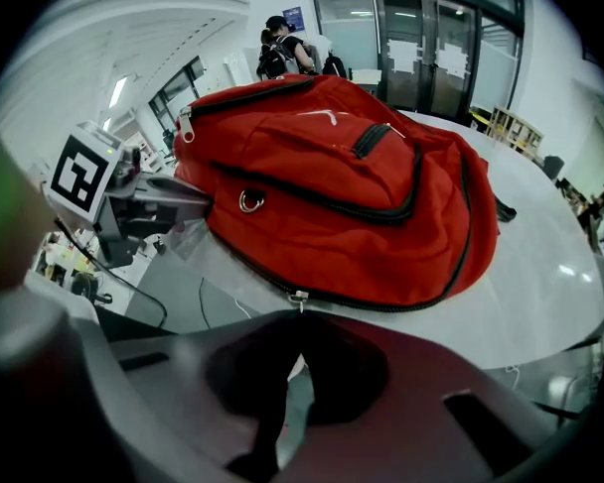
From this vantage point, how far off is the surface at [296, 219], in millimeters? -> 143 millimeters
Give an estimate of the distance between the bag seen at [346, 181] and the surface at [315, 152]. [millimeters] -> 39 millimeters
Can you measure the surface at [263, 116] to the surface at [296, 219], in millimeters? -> 121 millimeters
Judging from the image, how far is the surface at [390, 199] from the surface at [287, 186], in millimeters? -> 94 millimeters
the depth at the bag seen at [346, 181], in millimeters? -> 116 millimeters
